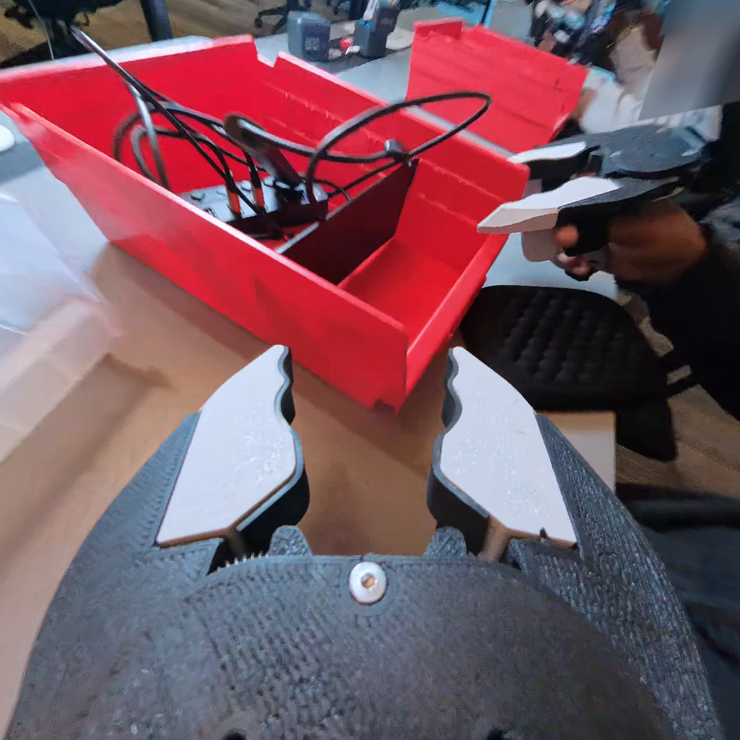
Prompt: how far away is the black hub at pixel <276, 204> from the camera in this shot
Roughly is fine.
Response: 24 centimeters.

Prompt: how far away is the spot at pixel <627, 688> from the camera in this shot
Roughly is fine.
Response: 4 centimeters.

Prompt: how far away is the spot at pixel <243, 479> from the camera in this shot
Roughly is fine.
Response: 7 centimeters.

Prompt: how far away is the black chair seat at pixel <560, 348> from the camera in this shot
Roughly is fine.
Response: 26 centimeters.

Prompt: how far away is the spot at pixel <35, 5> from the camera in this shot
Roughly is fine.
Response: 136 centimeters.

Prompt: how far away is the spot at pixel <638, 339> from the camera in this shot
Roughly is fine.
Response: 29 centimeters.

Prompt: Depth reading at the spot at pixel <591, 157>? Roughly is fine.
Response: 25 centimeters.

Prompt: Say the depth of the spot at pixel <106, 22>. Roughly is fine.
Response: 223 centimeters.

